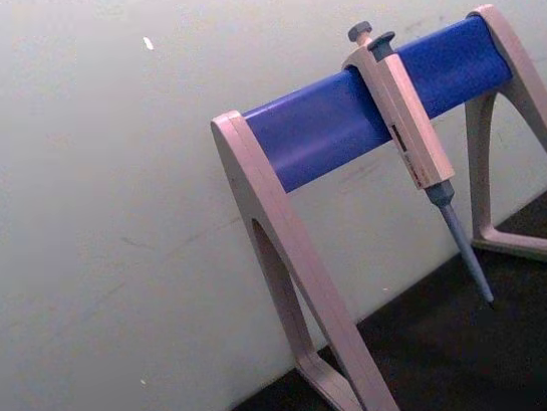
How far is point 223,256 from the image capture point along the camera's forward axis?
387 millimetres

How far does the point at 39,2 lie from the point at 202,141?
165mm

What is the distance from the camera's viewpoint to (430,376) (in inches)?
11.66

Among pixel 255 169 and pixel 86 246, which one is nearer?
pixel 255 169

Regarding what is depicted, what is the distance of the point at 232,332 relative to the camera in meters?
0.40

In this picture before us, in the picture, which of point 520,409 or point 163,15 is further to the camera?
point 163,15

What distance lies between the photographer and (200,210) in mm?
374

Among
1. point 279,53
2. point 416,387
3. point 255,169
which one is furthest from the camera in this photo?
point 279,53

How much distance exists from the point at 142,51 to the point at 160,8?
0.04m

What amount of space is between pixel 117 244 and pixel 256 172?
8.47 inches

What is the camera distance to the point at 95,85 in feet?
1.08

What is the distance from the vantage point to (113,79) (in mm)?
333

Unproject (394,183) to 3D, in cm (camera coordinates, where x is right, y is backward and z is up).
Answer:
(13.5, -44.0, 2.4)

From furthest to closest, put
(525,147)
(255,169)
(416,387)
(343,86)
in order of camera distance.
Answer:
(525,147) → (416,387) → (343,86) → (255,169)

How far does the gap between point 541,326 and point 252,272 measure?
0.25 metres

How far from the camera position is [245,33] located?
367mm

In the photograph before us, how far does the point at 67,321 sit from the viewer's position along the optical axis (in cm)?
34.6

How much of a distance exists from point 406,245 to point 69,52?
0.39m

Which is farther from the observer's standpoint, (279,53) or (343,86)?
(279,53)

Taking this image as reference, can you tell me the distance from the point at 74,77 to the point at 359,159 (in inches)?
11.02

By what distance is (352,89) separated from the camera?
8.82 inches

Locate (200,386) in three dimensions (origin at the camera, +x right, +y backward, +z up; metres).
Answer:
(-0.074, -0.395, -0.182)

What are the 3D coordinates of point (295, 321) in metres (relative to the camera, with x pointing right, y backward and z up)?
(0.018, -0.328, -0.096)
